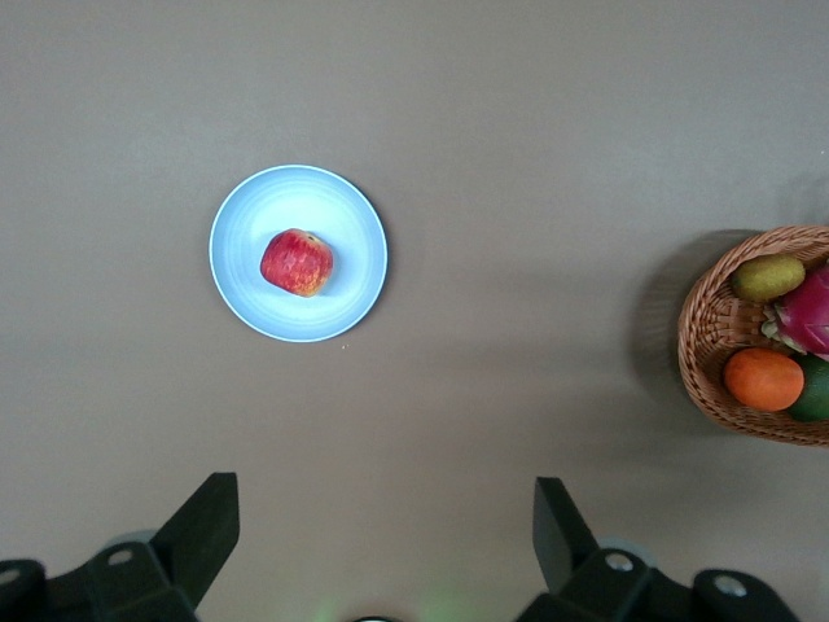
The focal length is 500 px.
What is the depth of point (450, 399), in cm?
62.7
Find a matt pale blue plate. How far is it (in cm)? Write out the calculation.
Location: (354, 220)
Edge pixels: (209, 253), (387, 253)
Apparent span = 387 - 209 = 178 px
Physical span ~ 20.1 cm
Depth = focal length * physical span / apparent span = 500 * 20.1 / 178 = 56.5 cm
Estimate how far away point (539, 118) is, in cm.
56.2
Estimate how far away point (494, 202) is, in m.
0.580
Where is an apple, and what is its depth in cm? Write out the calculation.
Location: (297, 262)
Edge pixels: (267, 247), (328, 277)
Apparent span = sqrt((328 - 267)**2 + (277 - 247)**2) = 68 px
Physical span ~ 7.0 cm
Depth = focal length * physical span / apparent span = 500 * 7.0 / 68 = 51.5 cm
